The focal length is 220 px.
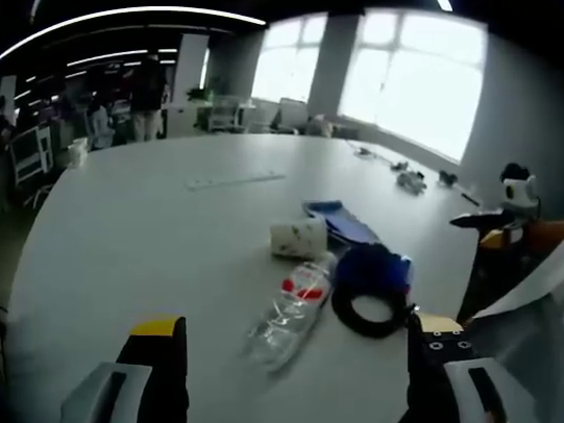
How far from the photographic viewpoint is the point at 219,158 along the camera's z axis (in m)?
0.73

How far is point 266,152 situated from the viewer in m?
0.88

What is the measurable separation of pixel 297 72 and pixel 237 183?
3459 mm

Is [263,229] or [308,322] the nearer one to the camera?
[308,322]

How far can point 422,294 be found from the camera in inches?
12.22

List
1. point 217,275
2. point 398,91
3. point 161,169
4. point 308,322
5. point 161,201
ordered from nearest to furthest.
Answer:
1. point 308,322
2. point 217,275
3. point 161,201
4. point 161,169
5. point 398,91

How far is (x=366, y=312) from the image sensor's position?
270mm

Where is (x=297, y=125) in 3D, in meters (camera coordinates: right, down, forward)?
(0.177, -1.013, 2.464)

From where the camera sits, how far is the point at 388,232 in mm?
478

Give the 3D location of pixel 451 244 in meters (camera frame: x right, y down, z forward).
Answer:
(0.481, 0.086, 0.487)

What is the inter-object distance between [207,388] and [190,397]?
0.02 metres

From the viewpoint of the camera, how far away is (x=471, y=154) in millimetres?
1564

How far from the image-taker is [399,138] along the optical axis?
2.19 m

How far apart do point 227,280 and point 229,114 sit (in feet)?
10.76

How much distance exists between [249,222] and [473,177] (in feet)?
7.72

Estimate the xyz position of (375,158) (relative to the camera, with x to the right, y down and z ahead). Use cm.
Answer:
(56.6, -32.6, 123.3)

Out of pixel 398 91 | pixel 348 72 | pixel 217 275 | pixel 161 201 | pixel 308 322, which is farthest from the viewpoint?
pixel 348 72

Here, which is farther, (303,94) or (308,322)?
(303,94)

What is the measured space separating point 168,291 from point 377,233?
429mm

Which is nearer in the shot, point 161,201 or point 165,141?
point 161,201

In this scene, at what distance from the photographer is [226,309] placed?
246 millimetres

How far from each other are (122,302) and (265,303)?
19.3cm

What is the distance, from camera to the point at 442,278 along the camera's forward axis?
0.35m
